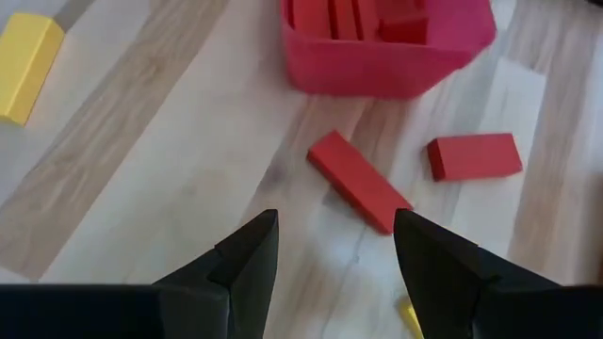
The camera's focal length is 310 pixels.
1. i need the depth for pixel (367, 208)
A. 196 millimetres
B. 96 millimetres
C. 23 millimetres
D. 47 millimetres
A. 196 millimetres
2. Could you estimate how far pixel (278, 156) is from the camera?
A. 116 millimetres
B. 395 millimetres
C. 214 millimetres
C. 214 millimetres
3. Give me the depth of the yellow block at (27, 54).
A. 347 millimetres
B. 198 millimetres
B. 198 millimetres
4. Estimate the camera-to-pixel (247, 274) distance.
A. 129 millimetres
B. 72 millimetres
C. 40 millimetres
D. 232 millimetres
B. 72 millimetres
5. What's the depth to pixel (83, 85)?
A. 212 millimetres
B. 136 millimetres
A. 212 millimetres
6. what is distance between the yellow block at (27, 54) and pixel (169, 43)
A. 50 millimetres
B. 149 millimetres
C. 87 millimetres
C. 87 millimetres
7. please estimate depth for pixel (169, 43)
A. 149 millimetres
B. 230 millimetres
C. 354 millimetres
B. 230 millimetres
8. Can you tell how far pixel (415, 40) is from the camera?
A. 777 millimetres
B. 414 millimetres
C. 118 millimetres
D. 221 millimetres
D. 221 millimetres
